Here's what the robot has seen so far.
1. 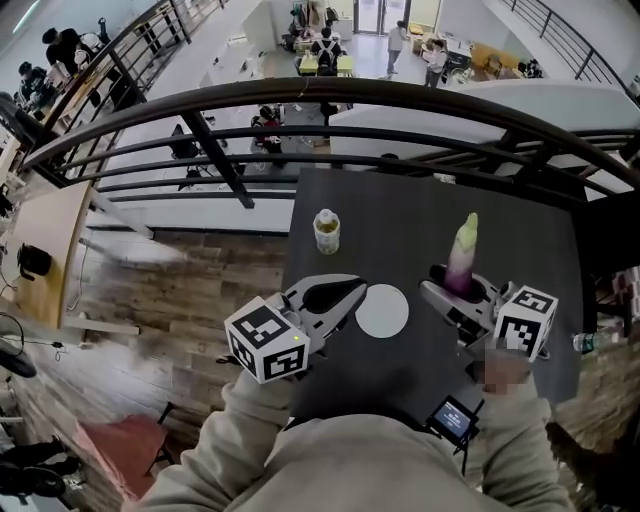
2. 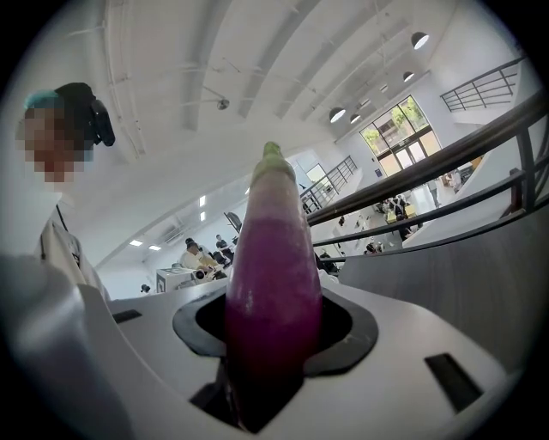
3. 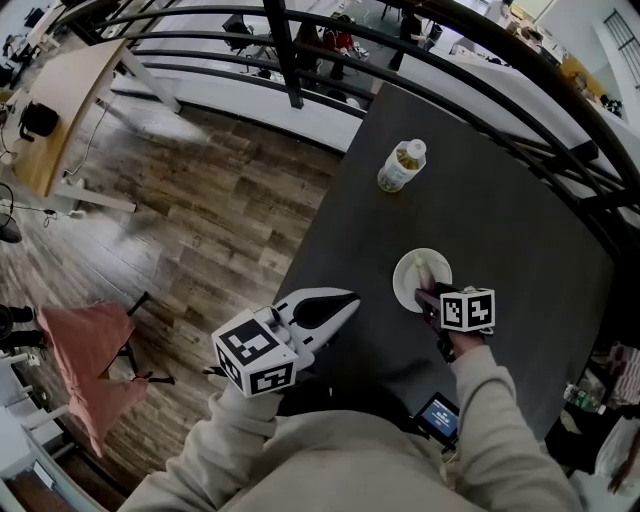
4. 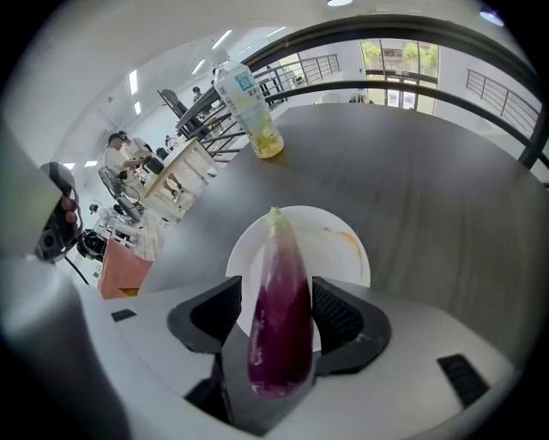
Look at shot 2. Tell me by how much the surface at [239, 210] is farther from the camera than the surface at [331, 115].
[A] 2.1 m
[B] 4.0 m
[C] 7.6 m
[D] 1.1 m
B
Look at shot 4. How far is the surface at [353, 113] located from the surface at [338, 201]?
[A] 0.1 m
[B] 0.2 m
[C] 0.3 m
C
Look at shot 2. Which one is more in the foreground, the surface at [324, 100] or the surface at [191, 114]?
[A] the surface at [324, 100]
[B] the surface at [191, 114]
B
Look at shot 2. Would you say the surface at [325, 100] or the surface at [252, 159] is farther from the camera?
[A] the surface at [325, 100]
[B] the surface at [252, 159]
A
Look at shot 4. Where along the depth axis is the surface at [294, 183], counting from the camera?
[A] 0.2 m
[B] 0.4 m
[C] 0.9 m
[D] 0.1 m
A
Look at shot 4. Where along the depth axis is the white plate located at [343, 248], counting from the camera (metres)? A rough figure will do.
0.1 m
